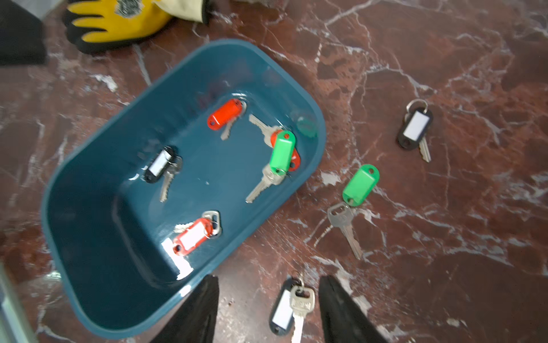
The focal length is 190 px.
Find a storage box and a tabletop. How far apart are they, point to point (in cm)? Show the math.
Storage box: pixel (89, 226), depth ~ 19.3 cm
Tabletop: pixel (444, 282), depth ~ 17.7 cm
Offset in the image plane ~ 34.6 cm
Depth offset = 19.3 - 17.7 = 1.6 cm
Total distance = sqrt(offset in the image plane**2 + depth offset**2) = sqrt(34.6**2 + 1.6**2) = 34.6 cm
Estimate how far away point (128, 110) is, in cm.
18.6
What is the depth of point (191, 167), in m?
0.231
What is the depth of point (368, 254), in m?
0.190
